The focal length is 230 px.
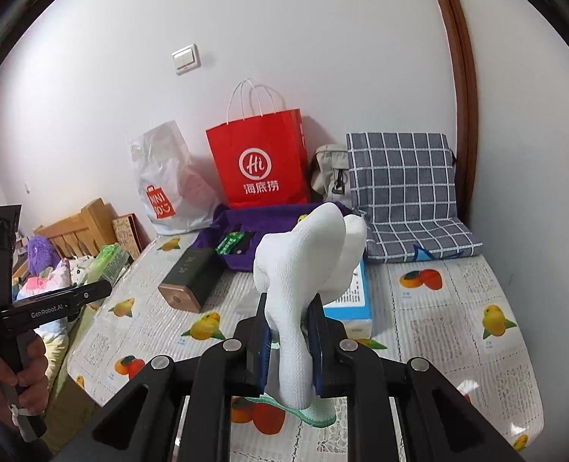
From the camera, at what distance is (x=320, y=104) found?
0.581m

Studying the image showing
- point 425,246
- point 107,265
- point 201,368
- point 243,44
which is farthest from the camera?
point 243,44

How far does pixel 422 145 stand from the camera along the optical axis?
1.504ft

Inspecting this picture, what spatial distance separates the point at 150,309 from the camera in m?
0.422

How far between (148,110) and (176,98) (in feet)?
0.428

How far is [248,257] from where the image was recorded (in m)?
0.457

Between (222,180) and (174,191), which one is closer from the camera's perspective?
(174,191)

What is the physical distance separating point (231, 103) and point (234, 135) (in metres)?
0.158

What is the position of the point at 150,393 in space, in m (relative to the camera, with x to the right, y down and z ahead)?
(-0.039, 0.046, 0.047)

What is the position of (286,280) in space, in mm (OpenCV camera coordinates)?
(1, 20, 93)

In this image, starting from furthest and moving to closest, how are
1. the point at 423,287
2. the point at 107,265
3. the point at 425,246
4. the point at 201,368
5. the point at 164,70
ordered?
the point at 164,70 → the point at 425,246 → the point at 423,287 → the point at 107,265 → the point at 201,368

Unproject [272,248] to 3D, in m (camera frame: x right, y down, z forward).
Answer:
(-0.005, 0.008, 0.106)

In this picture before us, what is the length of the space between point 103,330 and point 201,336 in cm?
27.1

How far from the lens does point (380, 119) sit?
570 mm

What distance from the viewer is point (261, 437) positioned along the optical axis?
0.200 meters

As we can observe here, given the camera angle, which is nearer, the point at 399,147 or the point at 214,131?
the point at 399,147

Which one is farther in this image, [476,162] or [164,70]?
[164,70]

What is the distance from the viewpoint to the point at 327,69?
1.715 feet

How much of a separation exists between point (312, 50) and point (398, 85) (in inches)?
10.03

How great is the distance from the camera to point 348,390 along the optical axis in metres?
0.059

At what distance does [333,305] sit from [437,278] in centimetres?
22.0

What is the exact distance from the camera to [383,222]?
1.659 feet
